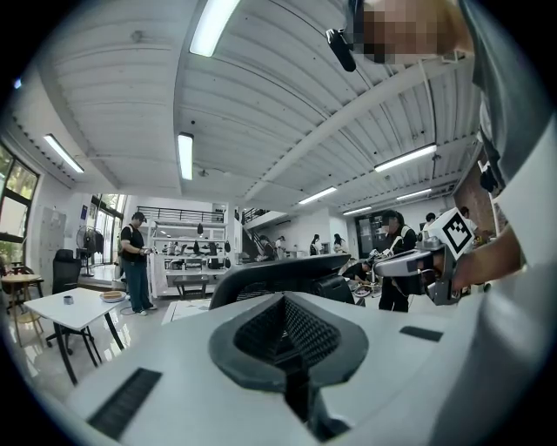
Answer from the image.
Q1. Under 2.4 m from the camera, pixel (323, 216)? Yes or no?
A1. no

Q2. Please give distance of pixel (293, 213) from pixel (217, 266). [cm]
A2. 318.4 cm

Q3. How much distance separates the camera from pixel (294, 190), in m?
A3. 3.696 m

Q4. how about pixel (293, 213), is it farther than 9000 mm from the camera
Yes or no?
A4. no

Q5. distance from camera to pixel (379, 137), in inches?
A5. 65.9 in

